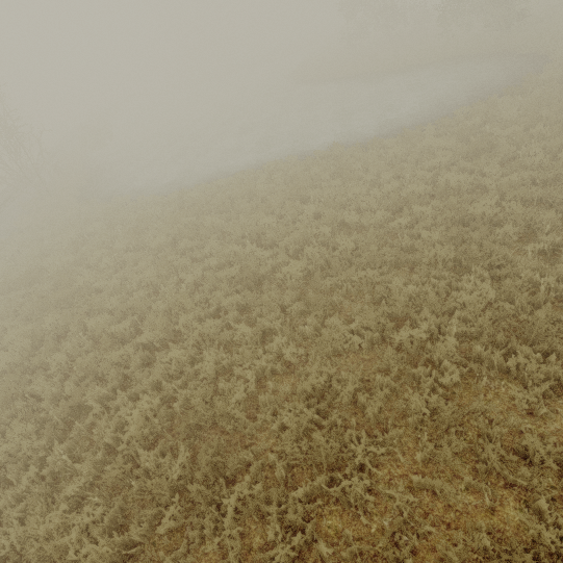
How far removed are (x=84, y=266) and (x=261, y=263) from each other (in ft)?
24.4

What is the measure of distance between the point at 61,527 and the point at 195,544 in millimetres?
2098

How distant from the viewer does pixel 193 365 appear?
7.25 meters

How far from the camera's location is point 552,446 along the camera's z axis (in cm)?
426

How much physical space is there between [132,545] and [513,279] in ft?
25.5

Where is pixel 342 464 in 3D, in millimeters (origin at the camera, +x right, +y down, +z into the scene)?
(900, 2692, 4999)

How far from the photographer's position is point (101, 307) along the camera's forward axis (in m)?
9.65

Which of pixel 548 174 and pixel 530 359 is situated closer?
pixel 530 359

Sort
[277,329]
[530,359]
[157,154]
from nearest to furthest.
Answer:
1. [530,359]
2. [277,329]
3. [157,154]

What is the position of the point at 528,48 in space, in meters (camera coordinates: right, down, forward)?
(14.24, -13.49, 18.97)

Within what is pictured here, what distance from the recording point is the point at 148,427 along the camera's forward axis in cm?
612

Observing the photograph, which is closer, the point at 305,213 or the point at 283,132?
the point at 305,213

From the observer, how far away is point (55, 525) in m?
4.92

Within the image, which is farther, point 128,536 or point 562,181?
point 562,181

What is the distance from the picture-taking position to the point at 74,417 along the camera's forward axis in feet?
22.8

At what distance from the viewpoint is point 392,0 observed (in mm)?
28837

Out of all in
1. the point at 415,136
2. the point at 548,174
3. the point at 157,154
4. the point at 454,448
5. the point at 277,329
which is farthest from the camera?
the point at 157,154

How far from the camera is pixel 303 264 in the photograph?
26.9ft
